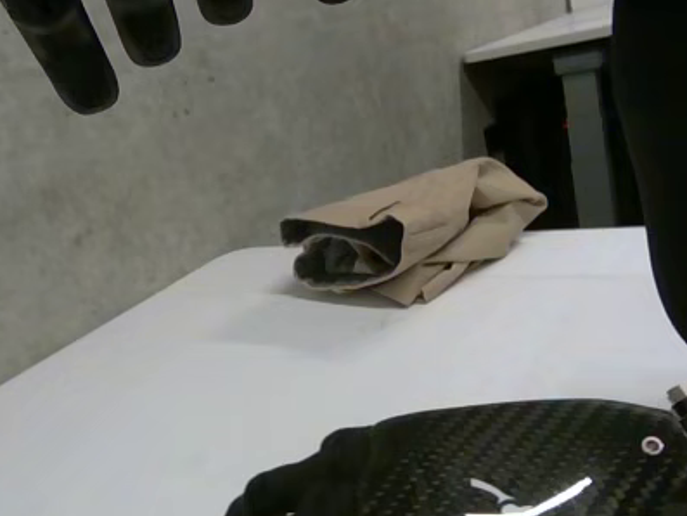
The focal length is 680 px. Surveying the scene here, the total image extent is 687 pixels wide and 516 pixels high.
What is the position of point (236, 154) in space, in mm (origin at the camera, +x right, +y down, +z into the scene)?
(-162, -156, 1036)

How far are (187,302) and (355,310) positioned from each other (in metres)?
0.26

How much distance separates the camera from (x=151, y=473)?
475 millimetres

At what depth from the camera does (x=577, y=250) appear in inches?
26.31

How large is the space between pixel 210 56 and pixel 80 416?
59.1cm

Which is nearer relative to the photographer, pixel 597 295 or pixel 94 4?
pixel 597 295

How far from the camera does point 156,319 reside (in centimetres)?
79.7

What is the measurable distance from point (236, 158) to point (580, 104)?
0.95 metres

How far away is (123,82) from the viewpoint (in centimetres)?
86.6

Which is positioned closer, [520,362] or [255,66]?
[520,362]

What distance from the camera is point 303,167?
117.8 cm

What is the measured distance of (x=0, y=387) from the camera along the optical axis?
0.72m

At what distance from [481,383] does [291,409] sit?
14.4 cm

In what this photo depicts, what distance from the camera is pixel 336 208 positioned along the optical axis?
68.4 centimetres

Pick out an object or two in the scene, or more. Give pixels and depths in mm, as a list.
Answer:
- folded beige garment (405, 231): 608 mm

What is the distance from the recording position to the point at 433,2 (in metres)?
1.62

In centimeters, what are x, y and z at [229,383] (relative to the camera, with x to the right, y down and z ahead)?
(-9.7, 10.7, 58.2)

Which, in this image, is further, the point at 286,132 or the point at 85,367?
the point at 286,132
